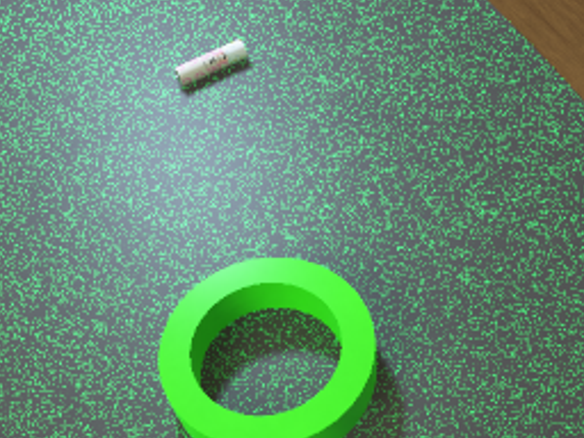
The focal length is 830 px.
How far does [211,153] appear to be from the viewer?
52.5 cm

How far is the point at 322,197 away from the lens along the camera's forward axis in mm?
490

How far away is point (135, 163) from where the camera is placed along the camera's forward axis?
52.9 cm

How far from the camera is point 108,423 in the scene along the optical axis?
0.41 m
